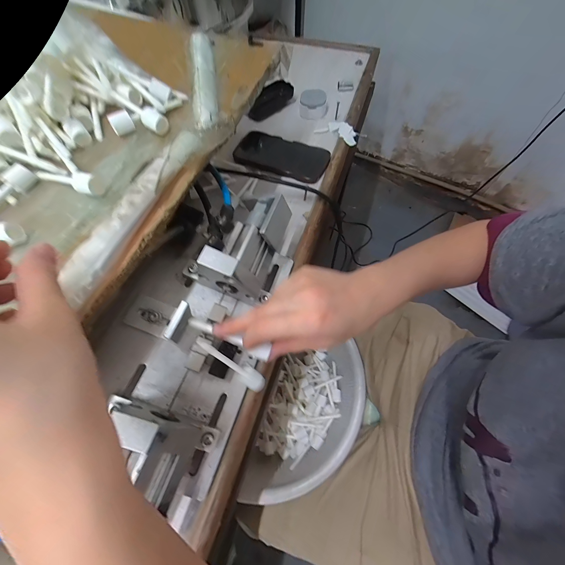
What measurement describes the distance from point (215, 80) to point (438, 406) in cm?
49.9

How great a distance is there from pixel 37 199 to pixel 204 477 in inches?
12.67

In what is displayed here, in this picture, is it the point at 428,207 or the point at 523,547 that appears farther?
the point at 428,207

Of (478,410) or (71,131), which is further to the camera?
(71,131)

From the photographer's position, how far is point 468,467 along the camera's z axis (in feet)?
0.734

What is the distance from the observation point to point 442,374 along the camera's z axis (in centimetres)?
36.0

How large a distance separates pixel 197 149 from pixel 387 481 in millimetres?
489

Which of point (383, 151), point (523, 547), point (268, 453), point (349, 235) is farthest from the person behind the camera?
point (383, 151)

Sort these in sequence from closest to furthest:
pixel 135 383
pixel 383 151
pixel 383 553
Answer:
1. pixel 135 383
2. pixel 383 553
3. pixel 383 151

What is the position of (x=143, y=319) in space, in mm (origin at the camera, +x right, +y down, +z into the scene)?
(-150, 39, 270)

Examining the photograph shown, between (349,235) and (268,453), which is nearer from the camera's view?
(268,453)

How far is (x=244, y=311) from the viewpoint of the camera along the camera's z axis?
0.311m

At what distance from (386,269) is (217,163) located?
0.371 m

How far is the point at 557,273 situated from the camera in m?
0.196

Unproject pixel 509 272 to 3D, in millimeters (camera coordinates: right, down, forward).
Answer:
(216, -10, 239)

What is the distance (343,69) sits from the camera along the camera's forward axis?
2.059 feet

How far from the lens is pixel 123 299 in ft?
0.869

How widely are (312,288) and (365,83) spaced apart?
62.3cm

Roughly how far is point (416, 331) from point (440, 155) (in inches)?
45.44

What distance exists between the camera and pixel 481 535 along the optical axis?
0.199 metres

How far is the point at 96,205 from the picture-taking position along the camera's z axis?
0.787ft

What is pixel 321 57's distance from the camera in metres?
0.650

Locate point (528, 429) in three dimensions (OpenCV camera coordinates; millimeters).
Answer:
(188, 113, 192)
